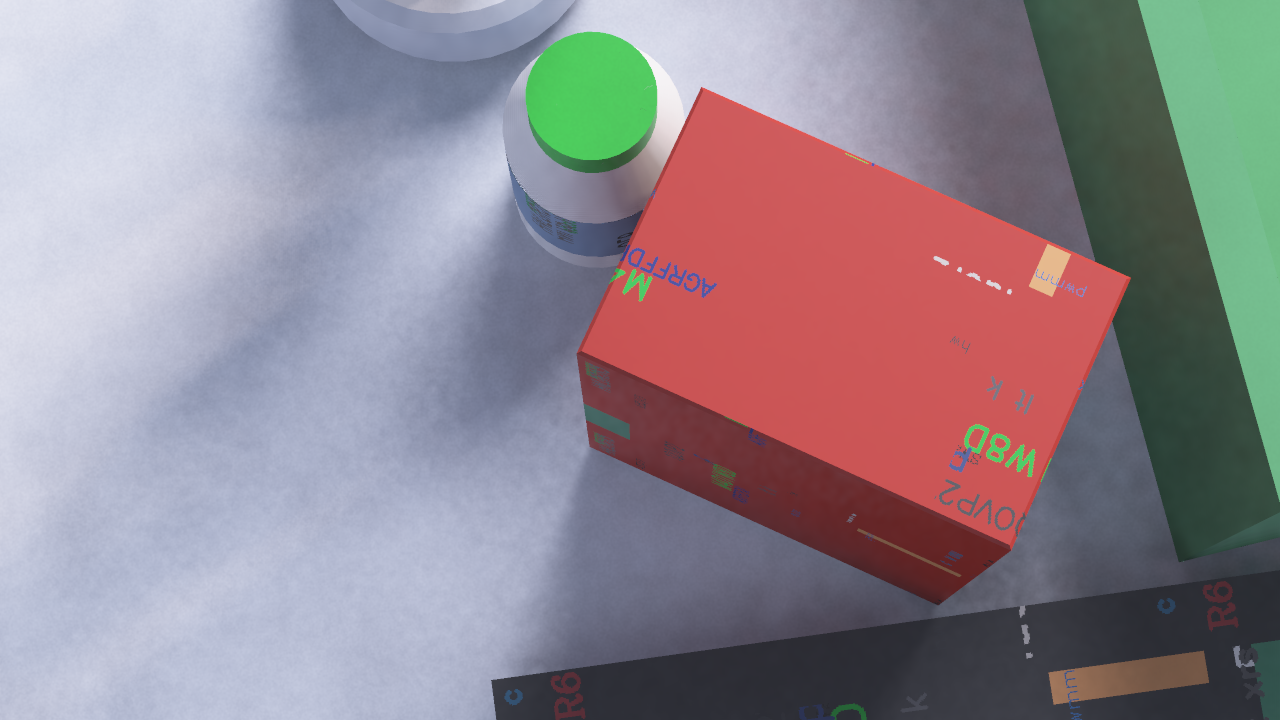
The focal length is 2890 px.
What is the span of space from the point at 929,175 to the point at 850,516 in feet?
0.45

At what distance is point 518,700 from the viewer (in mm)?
704

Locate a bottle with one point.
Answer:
(588,144)

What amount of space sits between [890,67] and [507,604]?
0.17m

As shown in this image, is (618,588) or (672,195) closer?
(672,195)

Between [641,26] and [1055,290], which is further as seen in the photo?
[641,26]

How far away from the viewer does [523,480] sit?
73.5cm

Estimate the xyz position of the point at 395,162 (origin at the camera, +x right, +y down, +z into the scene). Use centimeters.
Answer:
(-6.3, -5.1, 74.8)

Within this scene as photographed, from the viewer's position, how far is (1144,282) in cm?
69.2

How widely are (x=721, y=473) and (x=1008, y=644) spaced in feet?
0.30

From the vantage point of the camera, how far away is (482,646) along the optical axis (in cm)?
72.8

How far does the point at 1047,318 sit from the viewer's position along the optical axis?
59.1 cm

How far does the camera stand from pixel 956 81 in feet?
2.47

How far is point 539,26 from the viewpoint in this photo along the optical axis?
742 millimetres

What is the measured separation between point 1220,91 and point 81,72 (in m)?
0.30

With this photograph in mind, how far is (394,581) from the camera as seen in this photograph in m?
0.73

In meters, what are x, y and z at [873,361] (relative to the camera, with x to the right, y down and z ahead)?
(0.048, 0.000, 0.590)

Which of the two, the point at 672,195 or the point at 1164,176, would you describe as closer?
the point at 672,195
